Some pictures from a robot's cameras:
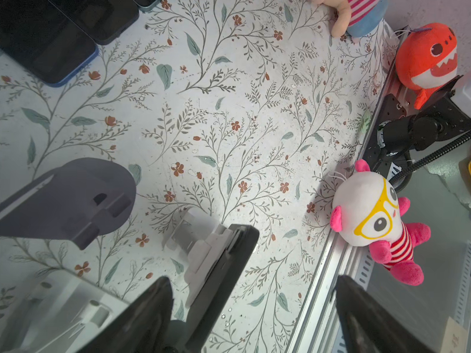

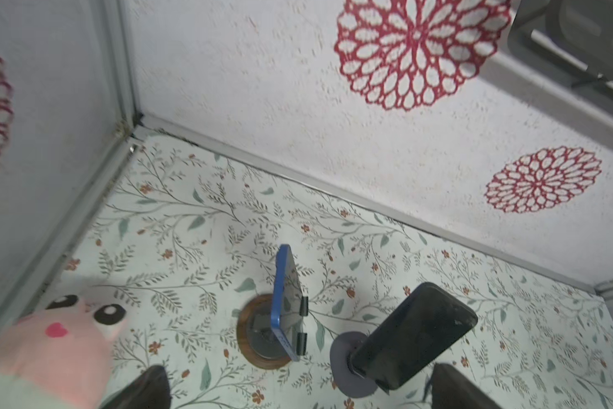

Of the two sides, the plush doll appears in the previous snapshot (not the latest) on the right.
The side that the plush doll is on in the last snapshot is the left.
